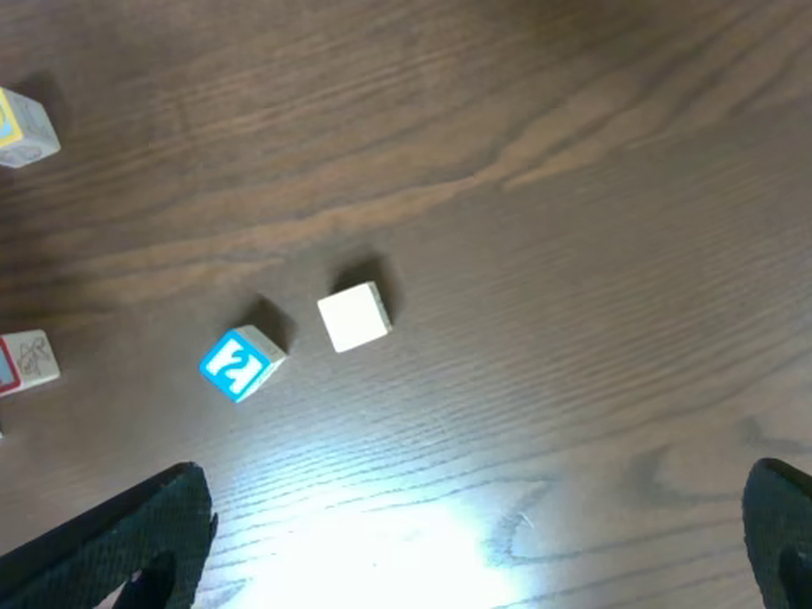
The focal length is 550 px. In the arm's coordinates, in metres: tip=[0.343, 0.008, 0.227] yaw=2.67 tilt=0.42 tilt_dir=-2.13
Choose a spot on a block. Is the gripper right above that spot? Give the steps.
Block: at (2, 120)
Spot straight below the gripper: (455, 355)
Gap right in the picture ≈ -0.241 m
Gap up in the picture ≈ 0.129 m
Picture right, in the arm's axes = (cos(yaw), sin(yaw)) = (cos(2.67), sin(2.67)) = (-0.891, 0.454)
Picture up, in the arm's axes = (-sin(yaw), cos(yaw)) = (-0.454, -0.891)
Move = gap right · picture right + gap up · picture up = -0.241 · (-0.891, 0.454) + 0.129 · (-0.454, -0.891) = (0.156, -0.224) m
Goal = tip + move = (0.343, 0.008) + (0.156, -0.224) = (0.499, -0.216) m
Length of the move = √(0.156² + (-0.224)²) = 0.273 m
Lined up (within 0.02 m)? 0.273 ≥ 0.02, so no
